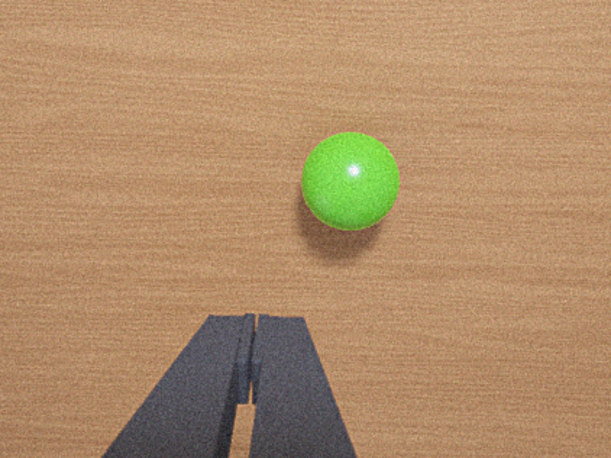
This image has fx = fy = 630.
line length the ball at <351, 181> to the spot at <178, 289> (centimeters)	11.0
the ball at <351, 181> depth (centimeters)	23.4
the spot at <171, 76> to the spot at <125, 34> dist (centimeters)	2.5
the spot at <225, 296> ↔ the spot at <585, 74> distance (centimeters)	18.5
